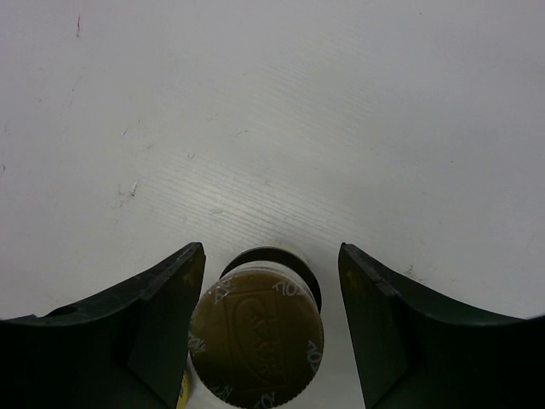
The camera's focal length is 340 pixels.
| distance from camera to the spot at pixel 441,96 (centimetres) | 22.6 |
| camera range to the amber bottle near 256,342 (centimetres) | 6.8 |
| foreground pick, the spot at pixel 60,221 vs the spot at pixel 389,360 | spot at pixel 389,360 |
